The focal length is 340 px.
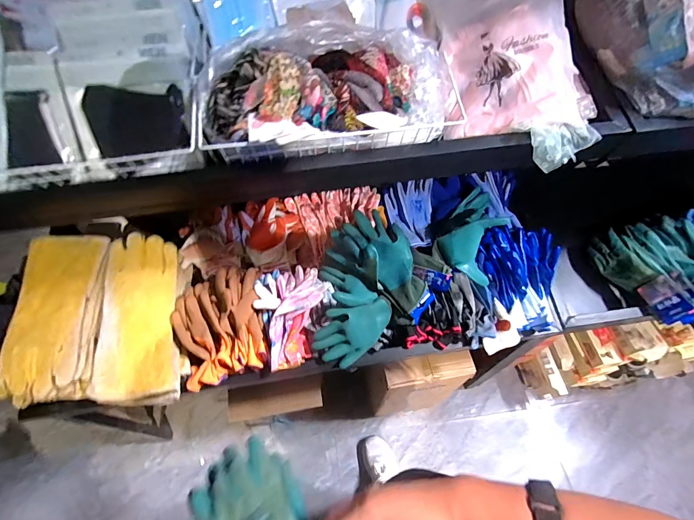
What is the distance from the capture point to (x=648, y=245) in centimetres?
83.7

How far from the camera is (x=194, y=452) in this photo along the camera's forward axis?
1.284 metres

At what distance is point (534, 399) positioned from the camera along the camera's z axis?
1.342m

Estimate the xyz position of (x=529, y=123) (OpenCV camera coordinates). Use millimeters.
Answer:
(283, -212, 533)

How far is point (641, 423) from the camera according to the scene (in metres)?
1.347

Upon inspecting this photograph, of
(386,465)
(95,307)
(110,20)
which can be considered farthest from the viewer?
(386,465)

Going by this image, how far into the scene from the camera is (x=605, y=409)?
135.8 centimetres

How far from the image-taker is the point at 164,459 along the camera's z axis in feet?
4.199

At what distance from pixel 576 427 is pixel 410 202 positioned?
1159mm

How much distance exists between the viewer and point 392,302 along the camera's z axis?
29.57 inches

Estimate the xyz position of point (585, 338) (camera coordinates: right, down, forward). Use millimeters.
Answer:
(824, 272, 1188)

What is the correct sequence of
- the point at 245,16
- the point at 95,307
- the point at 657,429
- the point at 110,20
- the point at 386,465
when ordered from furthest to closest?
the point at 657,429 → the point at 386,465 → the point at 95,307 → the point at 245,16 → the point at 110,20

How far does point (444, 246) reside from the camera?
2.522 feet

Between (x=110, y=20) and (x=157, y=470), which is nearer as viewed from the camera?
(x=110, y=20)

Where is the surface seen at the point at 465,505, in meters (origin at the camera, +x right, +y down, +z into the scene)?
(0.115, 0.239, 0.335)

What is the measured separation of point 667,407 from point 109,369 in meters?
1.907

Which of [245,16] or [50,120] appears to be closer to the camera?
[50,120]

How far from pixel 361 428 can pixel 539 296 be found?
88.1 cm

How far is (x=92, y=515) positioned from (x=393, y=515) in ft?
4.734

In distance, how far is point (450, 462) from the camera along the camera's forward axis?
126.4cm

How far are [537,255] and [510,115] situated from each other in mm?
384

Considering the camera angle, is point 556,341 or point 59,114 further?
point 556,341

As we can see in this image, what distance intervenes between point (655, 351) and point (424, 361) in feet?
2.642
